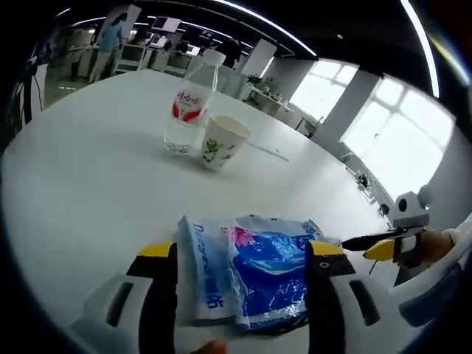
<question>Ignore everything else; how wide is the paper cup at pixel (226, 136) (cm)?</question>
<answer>6.0 cm</answer>
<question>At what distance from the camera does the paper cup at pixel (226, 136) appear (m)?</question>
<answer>0.218 m</answer>
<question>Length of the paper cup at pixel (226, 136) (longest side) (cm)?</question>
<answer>9.2 cm</answer>
